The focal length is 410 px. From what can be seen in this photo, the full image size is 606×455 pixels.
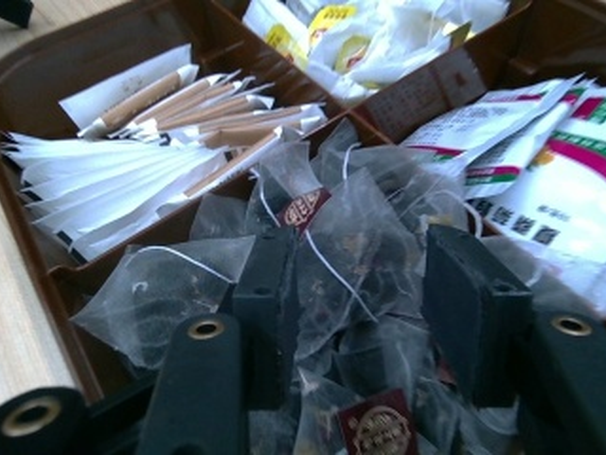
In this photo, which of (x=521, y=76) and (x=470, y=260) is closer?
(x=470, y=260)

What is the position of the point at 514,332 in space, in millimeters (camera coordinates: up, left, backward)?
(-18, -36, -68)

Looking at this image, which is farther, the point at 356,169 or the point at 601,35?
the point at 601,35

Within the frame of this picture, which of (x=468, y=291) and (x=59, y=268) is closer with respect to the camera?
(x=468, y=291)

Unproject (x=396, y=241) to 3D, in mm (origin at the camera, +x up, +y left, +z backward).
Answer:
(-5, -31, -133)

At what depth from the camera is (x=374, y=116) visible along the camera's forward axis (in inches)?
7.19

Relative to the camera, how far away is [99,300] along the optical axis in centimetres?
12.7

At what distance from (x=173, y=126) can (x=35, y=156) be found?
0.183 feet

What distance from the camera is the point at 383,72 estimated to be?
0.189 m

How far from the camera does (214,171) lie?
6.27 inches

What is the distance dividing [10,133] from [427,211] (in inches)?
7.24

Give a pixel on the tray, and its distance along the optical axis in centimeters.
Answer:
[19,86], 19.8 centimeters

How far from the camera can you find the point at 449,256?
82mm

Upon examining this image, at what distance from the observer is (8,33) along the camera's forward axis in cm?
32.9

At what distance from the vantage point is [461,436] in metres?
0.102

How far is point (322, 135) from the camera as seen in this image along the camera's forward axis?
6.58 inches

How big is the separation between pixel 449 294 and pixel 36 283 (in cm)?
12.2

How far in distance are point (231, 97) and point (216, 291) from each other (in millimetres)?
100
